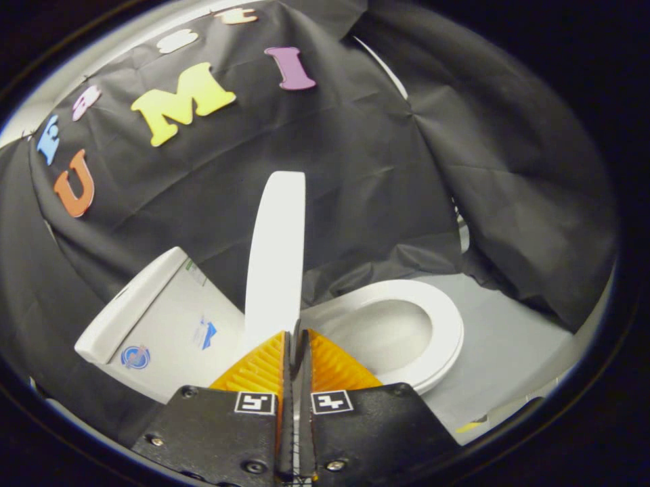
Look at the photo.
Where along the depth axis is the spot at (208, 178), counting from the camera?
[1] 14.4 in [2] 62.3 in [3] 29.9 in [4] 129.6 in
3
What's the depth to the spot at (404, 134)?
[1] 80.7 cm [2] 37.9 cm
1
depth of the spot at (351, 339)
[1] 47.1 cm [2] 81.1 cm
1
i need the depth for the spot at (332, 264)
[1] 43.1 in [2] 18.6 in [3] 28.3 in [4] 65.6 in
1
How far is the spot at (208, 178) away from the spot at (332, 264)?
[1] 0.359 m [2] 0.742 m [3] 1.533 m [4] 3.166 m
2
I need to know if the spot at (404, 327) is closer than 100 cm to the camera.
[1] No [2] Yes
2
